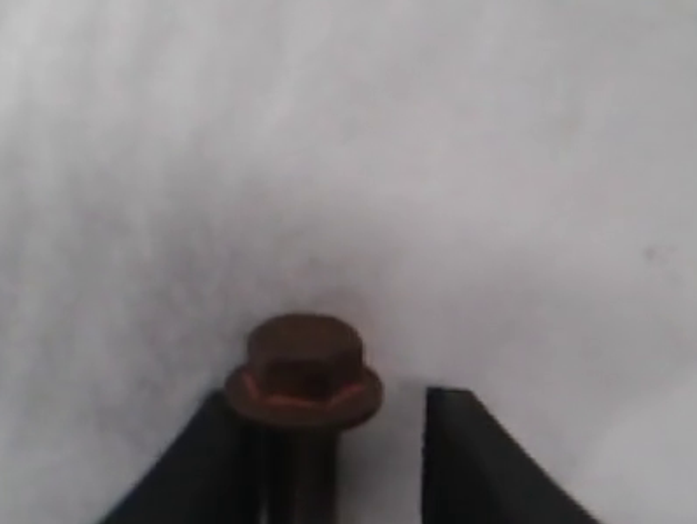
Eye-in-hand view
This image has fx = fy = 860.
> Work out how far the rusty brown bolt at column 303, row 374 is from the camera's viewpoint. Answer in meters. Format: JSON
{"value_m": 0.100}
> Work out how far pixel column 401, row 228 is from the camera's viewpoint. Answer in meters. Format: JSON
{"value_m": 0.117}
> Work out how far pixel column 239, row 172 is from the camera's viewpoint. Answer in meters. Format: JSON
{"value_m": 0.109}
> Work out how far pixel column 300, row 77 is from the camera's viewpoint. Answer in meters. Format: JSON
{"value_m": 0.108}
> Work out how far pixel column 183, row 177 is from the camera's viewpoint. Answer in meters. Format: JSON
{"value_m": 0.107}
> Work out how far pixel column 144, row 505 is from the camera's viewpoint. Answer in meters. Format: JSON
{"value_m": 0.086}
> please estimate depth for pixel column 589, row 144
Answer in meters. Format: JSON
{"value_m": 0.121}
> I want to know how far pixel column 561, row 86 is from the camera. Answer in meters. Format: JSON
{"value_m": 0.118}
